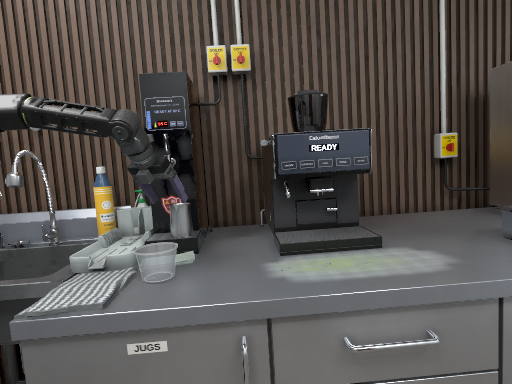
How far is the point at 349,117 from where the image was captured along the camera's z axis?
142.5cm

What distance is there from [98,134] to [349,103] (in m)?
1.066

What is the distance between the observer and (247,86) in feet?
4.507

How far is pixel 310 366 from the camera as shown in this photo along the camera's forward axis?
0.661m

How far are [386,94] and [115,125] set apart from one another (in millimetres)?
1180

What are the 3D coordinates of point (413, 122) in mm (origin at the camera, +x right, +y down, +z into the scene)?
(724, -320, 1443)

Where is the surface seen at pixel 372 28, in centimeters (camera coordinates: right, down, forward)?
(51.3, -72.0, 138.2)

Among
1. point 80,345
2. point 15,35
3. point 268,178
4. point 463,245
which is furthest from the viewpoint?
point 15,35

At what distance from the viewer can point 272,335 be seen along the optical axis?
2.138 ft

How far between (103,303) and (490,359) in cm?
83.3

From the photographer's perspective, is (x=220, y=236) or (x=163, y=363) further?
(x=220, y=236)

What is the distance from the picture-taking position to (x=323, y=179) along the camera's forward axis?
984 mm

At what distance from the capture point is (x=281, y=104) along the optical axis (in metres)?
1.388

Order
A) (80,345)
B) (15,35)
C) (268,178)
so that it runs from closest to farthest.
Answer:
(80,345), (268,178), (15,35)

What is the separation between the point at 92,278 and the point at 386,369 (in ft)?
2.362

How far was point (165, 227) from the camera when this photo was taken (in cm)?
109.7

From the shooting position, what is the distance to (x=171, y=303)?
25.23 inches

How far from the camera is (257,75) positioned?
1372mm

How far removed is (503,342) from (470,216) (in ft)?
2.442

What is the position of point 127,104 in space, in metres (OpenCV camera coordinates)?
(-0.560, -0.381, 1.367)

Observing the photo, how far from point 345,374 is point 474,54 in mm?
1506

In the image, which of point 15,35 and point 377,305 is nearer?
point 377,305
